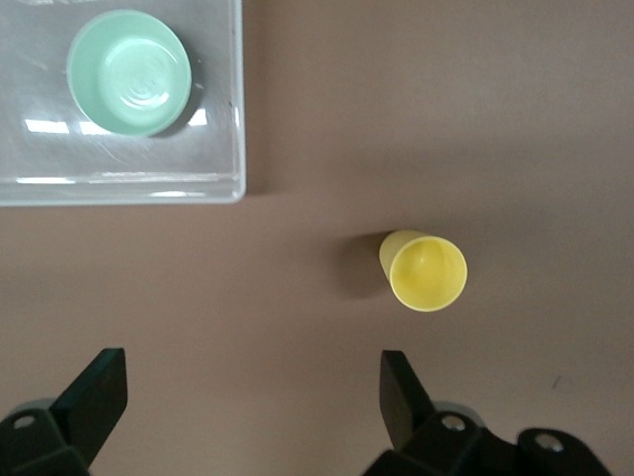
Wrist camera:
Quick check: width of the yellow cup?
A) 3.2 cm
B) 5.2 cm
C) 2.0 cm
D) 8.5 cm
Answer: D
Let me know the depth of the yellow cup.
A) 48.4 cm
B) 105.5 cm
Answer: A
